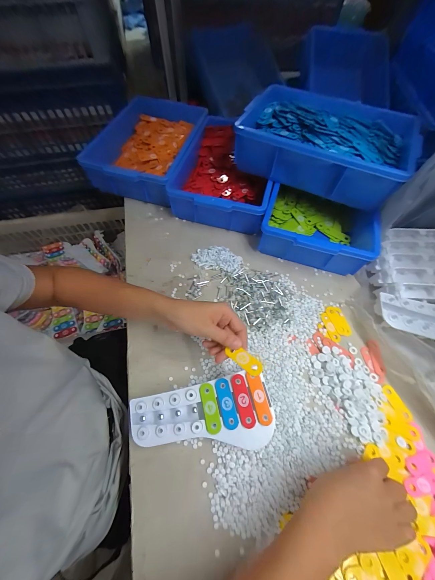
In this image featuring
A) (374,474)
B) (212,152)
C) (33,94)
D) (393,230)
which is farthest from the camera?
(33,94)

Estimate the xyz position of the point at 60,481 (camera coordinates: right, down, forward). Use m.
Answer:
(-0.210, 0.256, 0.284)

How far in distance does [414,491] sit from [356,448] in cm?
9.1

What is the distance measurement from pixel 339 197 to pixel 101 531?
80.3 cm

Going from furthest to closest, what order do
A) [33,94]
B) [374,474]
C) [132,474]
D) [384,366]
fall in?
[33,94] > [384,366] > [132,474] > [374,474]

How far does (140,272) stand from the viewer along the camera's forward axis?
500 millimetres

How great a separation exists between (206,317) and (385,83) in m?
0.980

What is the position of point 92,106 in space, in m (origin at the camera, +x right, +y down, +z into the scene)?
(-0.447, -0.657, 0.759)

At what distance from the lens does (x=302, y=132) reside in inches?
20.10

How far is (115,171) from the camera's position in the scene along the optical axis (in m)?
0.513

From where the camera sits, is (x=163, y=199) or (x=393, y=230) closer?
(x=393, y=230)

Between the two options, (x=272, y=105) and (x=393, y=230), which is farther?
(x=272, y=105)

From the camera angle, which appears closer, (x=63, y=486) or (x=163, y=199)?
(x=63, y=486)

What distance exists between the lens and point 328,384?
0.396 meters

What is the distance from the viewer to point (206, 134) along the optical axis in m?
0.627

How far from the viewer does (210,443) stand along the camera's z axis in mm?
355

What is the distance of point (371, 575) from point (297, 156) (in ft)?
2.257

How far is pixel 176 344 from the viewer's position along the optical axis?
429mm

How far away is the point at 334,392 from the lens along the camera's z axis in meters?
0.389

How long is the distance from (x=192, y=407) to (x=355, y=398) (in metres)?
0.287

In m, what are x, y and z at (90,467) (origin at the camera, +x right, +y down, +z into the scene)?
(-0.195, 0.273, 0.327)

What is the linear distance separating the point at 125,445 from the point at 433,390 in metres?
0.549

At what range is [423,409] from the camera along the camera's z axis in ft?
1.277
